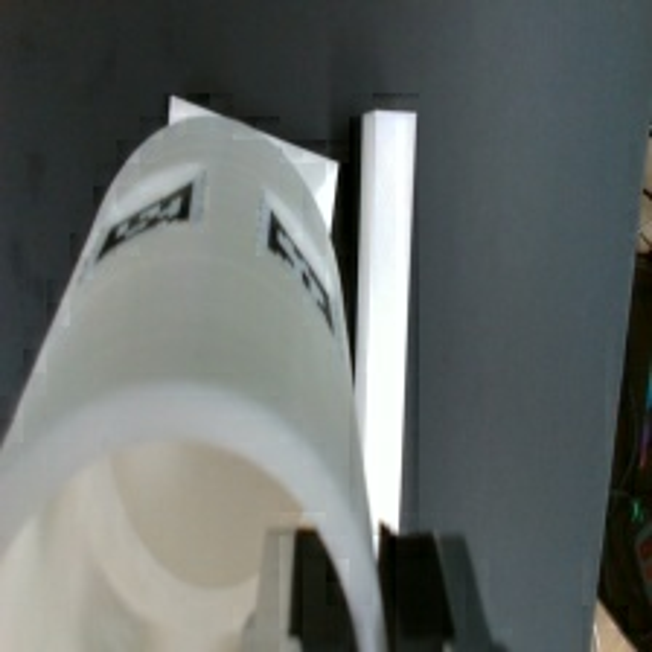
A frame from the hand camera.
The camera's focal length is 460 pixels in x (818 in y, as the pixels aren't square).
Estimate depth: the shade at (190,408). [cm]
7.2 centimeters
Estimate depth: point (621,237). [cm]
27.8 centimeters
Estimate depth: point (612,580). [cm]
113.5 centimeters
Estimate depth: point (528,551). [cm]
29.3 centimeters
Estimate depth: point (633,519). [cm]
106.1 centimeters
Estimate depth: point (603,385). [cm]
28.7 centimeters
